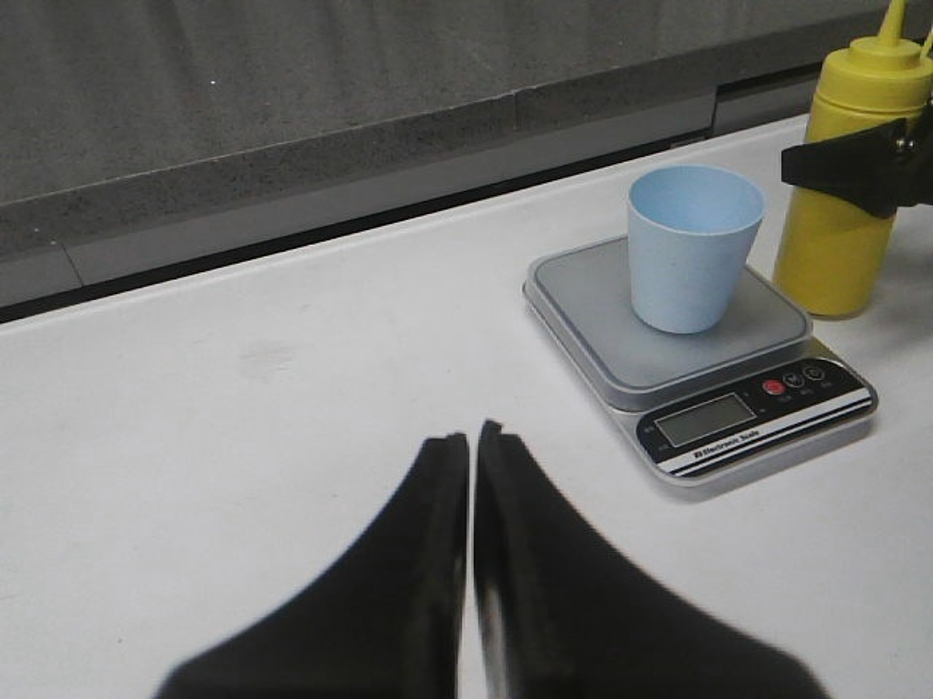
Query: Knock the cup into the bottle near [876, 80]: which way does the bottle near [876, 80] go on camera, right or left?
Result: right
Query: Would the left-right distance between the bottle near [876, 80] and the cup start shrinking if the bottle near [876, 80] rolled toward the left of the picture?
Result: yes
